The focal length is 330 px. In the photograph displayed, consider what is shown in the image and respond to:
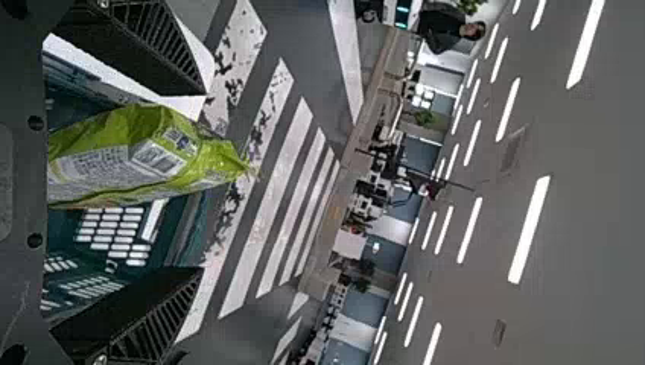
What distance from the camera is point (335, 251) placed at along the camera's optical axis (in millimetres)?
9244

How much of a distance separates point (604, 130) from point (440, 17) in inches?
86.70

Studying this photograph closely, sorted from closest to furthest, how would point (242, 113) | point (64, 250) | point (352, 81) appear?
point (64, 250), point (242, 113), point (352, 81)

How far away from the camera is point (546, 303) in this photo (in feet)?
9.523

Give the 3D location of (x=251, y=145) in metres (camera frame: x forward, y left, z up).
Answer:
(2.520, 0.540, 0.273)

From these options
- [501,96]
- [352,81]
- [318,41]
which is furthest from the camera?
[501,96]

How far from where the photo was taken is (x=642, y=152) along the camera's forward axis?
2.406 meters

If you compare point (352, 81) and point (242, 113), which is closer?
point (242, 113)

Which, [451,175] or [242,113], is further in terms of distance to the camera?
[451,175]

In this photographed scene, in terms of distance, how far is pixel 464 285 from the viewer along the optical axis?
17.327ft

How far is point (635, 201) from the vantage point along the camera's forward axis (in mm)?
2308

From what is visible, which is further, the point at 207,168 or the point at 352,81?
the point at 352,81

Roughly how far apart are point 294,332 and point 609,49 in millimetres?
7842

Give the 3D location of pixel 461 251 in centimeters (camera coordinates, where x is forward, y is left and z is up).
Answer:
(603.9, -255.3, -130.1)

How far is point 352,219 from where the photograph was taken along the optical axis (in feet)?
33.048

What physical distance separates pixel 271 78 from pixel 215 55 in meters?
0.747

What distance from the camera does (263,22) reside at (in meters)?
2.114

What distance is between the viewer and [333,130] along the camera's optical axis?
495.1cm

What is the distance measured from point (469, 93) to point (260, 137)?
37.081 ft

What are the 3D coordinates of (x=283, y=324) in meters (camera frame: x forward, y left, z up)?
(6.368, 0.754, -2.787)

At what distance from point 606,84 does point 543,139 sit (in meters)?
1.086

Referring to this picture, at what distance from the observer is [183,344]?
2.523 metres

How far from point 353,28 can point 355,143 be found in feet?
8.979
